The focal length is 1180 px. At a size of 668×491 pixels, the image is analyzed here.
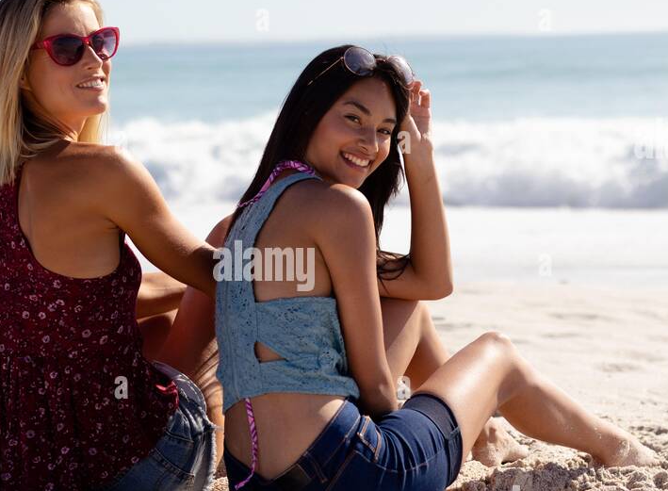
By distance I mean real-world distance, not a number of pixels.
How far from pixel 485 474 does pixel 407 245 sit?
5.86 m

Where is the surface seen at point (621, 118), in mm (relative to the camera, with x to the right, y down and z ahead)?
(5121, -2259, 21592)

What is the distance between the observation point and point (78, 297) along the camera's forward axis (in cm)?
330

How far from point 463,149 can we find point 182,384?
42.9 ft

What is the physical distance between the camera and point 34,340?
333cm

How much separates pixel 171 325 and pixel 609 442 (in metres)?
1.49

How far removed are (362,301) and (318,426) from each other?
1.13 feet

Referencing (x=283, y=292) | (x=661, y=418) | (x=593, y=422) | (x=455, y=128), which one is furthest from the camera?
(x=455, y=128)

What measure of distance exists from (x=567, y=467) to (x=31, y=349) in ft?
5.73

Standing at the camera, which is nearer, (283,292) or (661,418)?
(283,292)

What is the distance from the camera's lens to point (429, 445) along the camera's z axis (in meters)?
3.17

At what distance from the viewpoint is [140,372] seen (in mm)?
3405

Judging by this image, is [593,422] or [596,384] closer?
[593,422]

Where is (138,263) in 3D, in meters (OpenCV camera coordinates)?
(-0.57, 0.05, 3.45)

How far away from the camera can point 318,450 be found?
3008 mm

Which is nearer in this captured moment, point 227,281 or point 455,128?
point 227,281

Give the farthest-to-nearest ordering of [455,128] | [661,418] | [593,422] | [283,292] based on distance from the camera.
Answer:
1. [455,128]
2. [661,418]
3. [593,422]
4. [283,292]

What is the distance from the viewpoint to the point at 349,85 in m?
3.31

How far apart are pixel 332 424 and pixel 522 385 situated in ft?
2.69

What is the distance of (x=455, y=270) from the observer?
853 centimetres

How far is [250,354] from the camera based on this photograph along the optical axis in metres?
3.12

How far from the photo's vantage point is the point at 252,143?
1857 centimetres

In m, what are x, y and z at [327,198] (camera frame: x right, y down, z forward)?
(-0.02, -0.12, 3.08)
